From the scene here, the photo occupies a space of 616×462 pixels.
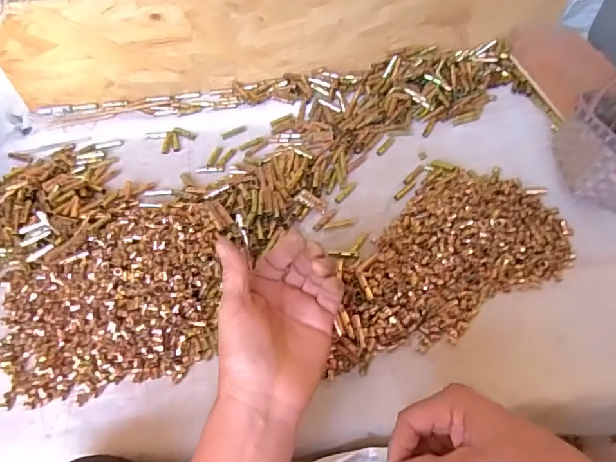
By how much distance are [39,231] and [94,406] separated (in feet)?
0.854

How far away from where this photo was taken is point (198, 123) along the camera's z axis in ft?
2.488

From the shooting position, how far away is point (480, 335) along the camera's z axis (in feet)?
1.687

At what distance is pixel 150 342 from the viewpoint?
0.506 metres

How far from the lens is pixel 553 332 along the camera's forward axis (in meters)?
0.523

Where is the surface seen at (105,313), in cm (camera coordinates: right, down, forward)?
(-23.0, 9.2, 52.6)

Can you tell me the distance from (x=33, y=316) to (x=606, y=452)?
0.998m

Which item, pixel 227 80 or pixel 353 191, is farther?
pixel 227 80

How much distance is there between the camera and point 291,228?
0.616 m

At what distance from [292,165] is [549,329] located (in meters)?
0.388

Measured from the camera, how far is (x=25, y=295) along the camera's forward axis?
22.42 inches

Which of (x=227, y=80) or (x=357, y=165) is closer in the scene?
(x=357, y=165)

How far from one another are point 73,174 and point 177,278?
0.296 m

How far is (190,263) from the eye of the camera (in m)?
0.545

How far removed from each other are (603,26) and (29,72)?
967 mm

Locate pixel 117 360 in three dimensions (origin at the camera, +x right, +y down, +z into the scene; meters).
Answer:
(-0.205, 0.138, 0.500)

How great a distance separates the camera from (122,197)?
666 mm

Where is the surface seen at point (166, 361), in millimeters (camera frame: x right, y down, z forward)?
(-154, 141, 504)

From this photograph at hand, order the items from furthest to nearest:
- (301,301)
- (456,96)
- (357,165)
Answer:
(456,96) > (357,165) > (301,301)

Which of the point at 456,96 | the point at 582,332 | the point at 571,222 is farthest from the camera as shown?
the point at 456,96

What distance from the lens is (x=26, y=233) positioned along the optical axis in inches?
24.21

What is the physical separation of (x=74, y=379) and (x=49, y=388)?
0.086ft

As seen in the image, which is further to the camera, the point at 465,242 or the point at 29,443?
the point at 465,242
